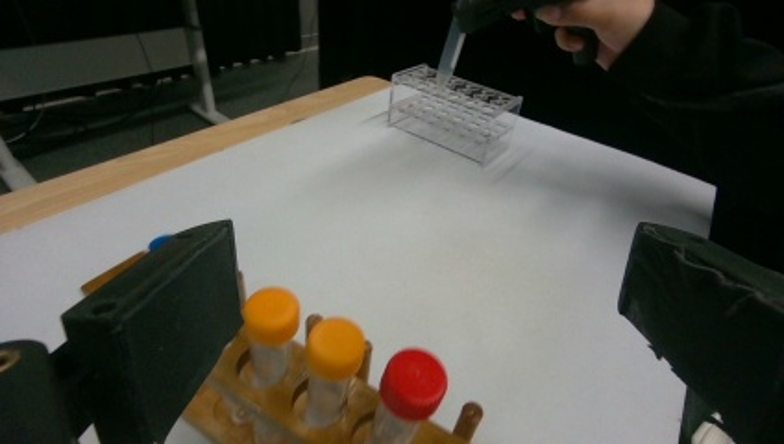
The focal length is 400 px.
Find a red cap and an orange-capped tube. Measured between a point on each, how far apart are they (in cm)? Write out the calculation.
Red cap: pixel (413, 389), depth ≈ 12.6 cm
Orange-capped tube: pixel (335, 337), depth ≈ 14.5 cm
Gap across the image ≈ 2.9 cm
Depth gap = 14.5 − 12.6 = 1.9 cm
Straight-line distance = √(gap across the image² + depth gap²) = √(2.9² + 1.9²) = 3.5 cm
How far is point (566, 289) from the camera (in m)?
0.353
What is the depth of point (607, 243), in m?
0.411
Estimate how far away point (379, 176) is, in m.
0.467
